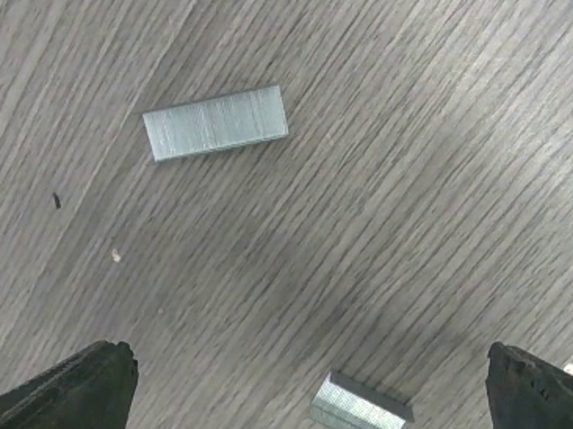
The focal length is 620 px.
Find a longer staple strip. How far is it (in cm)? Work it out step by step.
Location: (248, 118)
Edge pixels: (149, 138), (284, 110)
Span in the image = √((284 − 149)² + (138 − 110)²) = 138 px
Actual span ≈ 3.4 cm
Distance = focal length × actual span ÷ span in the image = 620 × 3.4 ÷ 138 = 15.3 cm
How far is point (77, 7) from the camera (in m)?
0.143
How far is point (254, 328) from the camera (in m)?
0.164
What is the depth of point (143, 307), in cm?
16.5
